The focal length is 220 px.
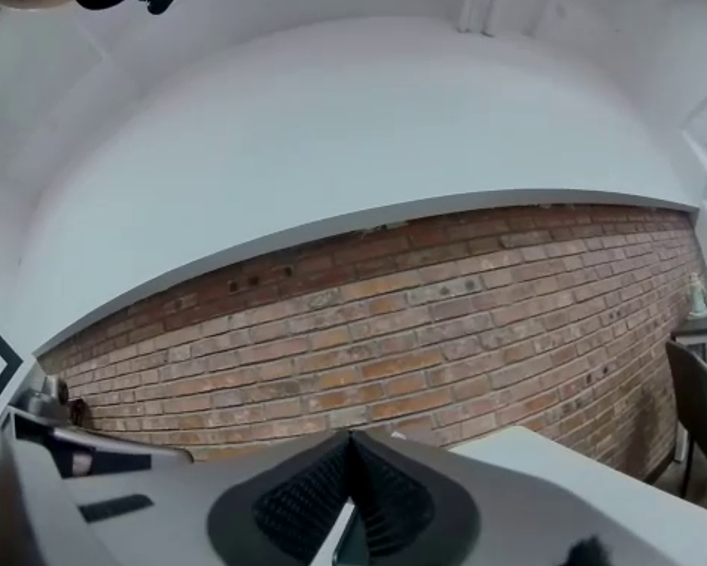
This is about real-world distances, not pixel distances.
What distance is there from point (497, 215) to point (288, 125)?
0.778 metres

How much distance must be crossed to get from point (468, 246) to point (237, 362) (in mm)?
815

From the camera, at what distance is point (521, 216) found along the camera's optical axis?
70.5 centimetres

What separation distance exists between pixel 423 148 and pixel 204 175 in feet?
2.340

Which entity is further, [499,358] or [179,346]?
[179,346]

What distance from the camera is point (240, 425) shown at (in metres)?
0.561

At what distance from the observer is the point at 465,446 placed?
0.490 meters

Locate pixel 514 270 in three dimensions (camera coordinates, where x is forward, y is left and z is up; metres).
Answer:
(0.649, -0.520, 0.057)

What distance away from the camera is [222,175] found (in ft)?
2.178

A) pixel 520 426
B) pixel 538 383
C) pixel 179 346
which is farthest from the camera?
pixel 179 346

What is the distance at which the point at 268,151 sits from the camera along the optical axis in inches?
26.52

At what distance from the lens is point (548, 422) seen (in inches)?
19.40

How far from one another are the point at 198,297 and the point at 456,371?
2.857 ft

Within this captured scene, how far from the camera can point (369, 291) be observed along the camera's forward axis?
2.159 feet

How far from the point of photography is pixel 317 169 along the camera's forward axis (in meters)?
0.631

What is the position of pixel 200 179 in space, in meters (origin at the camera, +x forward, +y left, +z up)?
(0.672, 0.518, 0.373)

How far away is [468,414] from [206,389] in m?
0.824

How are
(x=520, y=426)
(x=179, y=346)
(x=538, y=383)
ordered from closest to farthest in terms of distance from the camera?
1. (x=520, y=426)
2. (x=538, y=383)
3. (x=179, y=346)

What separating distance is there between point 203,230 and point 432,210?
677 millimetres

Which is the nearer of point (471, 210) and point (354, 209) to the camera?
point (354, 209)

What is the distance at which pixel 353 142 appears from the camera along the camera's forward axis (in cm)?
65.6

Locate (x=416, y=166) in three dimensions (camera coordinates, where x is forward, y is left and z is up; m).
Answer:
(0.614, -0.176, 0.338)

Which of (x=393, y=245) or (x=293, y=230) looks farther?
(x=393, y=245)
